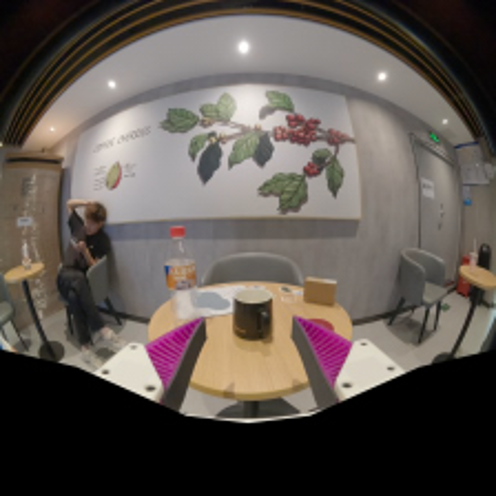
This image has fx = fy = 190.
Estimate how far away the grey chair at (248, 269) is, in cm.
123.0
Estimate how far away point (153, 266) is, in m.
1.595
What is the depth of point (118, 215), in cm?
147.4
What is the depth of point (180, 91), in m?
1.273
